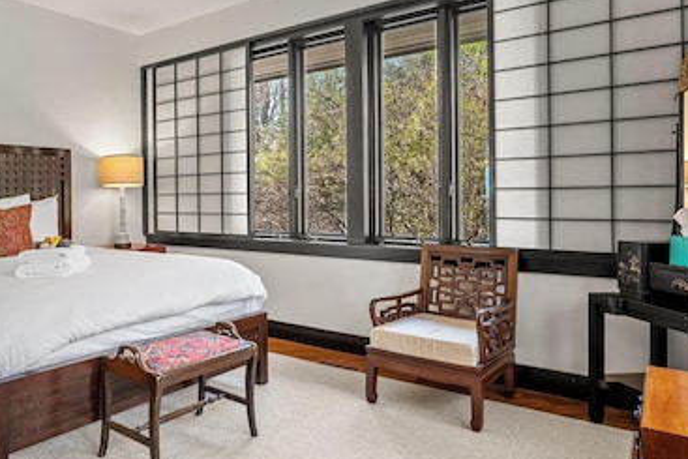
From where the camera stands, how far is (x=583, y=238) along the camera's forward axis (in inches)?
130

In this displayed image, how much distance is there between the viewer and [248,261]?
15.2 feet

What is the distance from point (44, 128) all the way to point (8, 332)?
9.66 ft

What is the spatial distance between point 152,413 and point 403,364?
53.2 inches

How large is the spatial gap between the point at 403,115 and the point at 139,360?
2.49 meters

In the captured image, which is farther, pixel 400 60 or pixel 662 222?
pixel 400 60

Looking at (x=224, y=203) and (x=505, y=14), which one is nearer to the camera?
(x=505, y=14)

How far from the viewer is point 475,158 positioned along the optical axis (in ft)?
12.1

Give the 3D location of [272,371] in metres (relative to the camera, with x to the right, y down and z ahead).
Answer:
(-0.47, 0.90, 3.60)

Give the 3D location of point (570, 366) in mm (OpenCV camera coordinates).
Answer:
(1208, 737, 3331)

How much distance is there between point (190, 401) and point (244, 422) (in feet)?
1.34

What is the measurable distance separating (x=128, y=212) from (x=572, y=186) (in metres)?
3.79

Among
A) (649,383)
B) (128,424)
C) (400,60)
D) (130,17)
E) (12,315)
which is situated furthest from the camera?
(130,17)

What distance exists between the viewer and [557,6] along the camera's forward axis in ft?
10.8

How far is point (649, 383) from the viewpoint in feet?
5.08

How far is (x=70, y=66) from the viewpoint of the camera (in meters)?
4.59

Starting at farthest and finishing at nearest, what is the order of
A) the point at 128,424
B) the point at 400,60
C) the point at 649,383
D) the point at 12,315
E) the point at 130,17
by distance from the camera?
the point at 130,17, the point at 400,60, the point at 128,424, the point at 12,315, the point at 649,383

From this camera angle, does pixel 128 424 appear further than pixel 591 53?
No

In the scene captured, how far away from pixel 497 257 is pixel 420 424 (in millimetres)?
1042

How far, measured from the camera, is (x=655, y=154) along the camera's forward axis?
308 cm

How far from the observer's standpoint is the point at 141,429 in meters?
2.60

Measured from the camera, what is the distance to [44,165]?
14.3ft

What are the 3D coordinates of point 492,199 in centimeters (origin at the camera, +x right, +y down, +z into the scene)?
(86, -19, 353)
